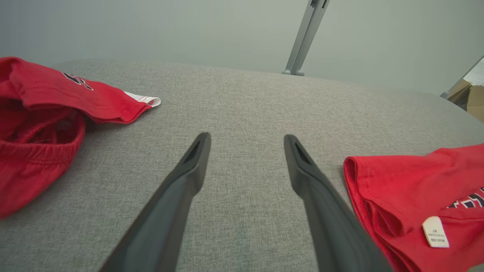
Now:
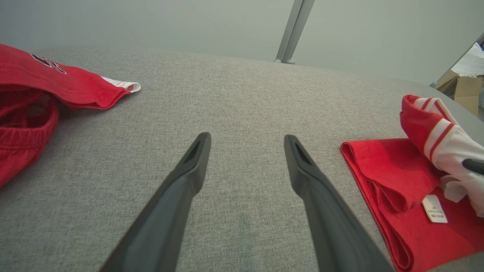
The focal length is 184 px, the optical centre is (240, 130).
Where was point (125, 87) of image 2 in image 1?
[147, 102]
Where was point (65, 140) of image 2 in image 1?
[91, 154]
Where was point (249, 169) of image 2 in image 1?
[266, 184]
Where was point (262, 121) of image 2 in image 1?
[277, 135]
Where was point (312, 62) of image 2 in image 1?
[322, 72]
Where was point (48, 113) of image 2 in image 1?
[76, 127]
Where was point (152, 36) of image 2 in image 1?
[167, 48]
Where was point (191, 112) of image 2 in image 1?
[208, 126]
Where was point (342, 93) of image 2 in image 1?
[354, 106]
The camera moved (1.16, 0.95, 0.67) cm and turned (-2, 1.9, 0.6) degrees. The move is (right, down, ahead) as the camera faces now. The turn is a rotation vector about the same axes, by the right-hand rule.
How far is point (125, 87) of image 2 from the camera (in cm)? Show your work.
Match in image 1: (147, 102)
Lens distortion: small
With the camera's turn undone = (147, 102) rotated by (2, -1.9, -0.6) degrees = (138, 96)
Parallax in x = 138 - 125 = 13 px
Pixels from centre = 138 - 240 = -102 px
Depth = (focal length × move right - pixels from centre × move ahead) / parallax = (184 × 1.16 - (-102) × 0.67) / 13 = (213.44 - (-68.34)) / 13 = 281.78 / 13 = 21.7 cm
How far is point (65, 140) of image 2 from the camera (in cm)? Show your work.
Match in image 1: (91, 154)
Lens distortion: too large to triangulate
Depth ≈ 16.9 cm
